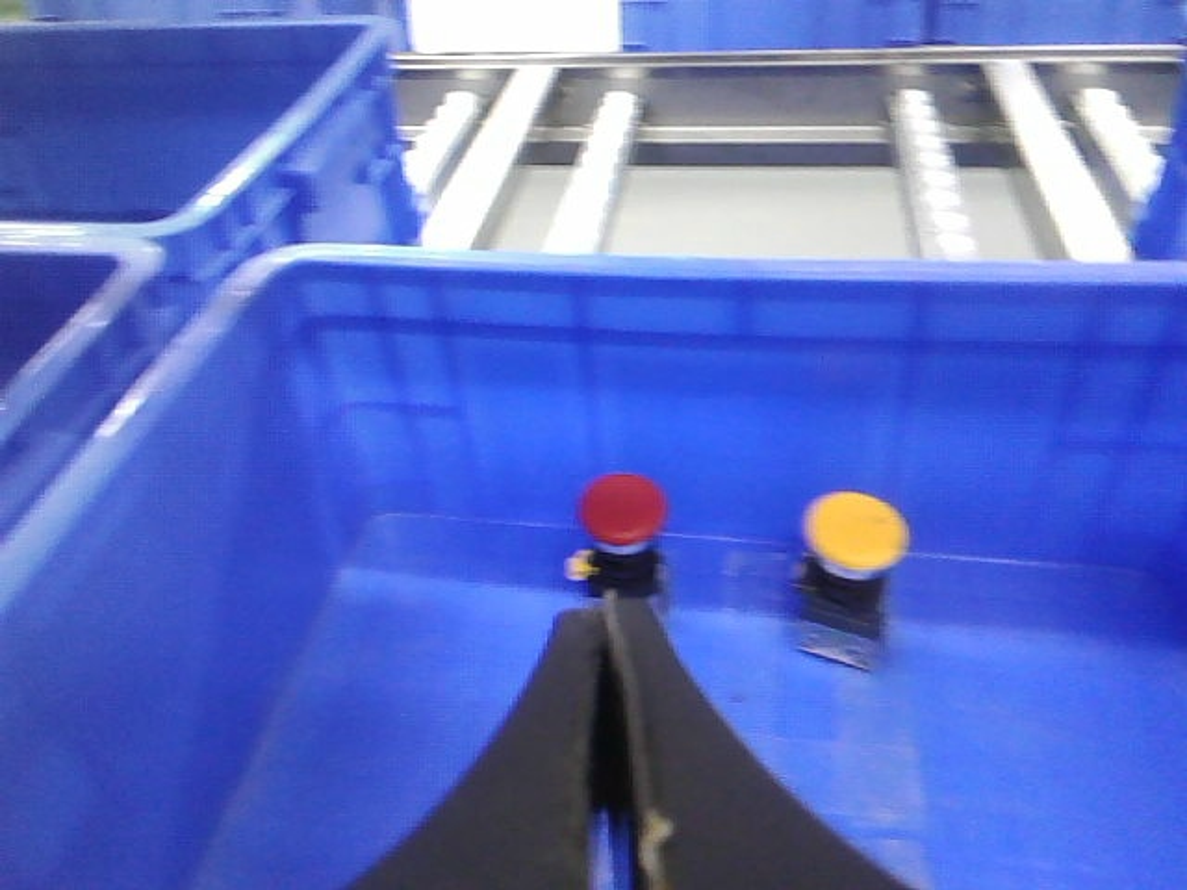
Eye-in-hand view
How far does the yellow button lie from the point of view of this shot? 35.7 centimeters
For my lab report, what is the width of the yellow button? 3.9 centimeters
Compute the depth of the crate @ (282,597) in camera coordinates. 40.3 centimeters
